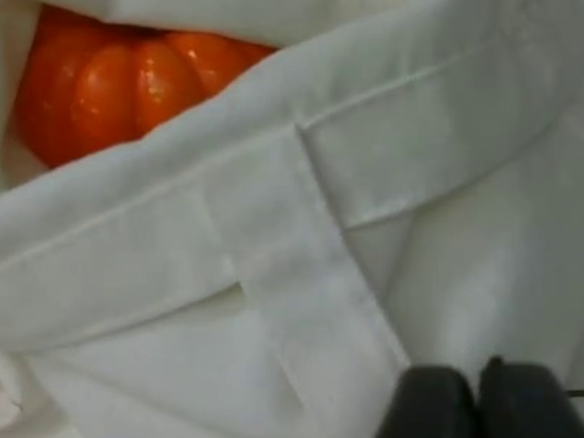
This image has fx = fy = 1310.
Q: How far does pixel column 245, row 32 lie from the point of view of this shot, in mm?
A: 390 mm
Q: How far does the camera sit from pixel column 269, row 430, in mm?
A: 293 mm
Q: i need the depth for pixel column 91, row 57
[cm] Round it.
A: 38 cm
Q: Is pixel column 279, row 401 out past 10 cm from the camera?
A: Yes
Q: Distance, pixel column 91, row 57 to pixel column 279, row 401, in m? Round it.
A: 0.14 m
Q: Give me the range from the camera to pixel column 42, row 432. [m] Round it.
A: 0.34 m
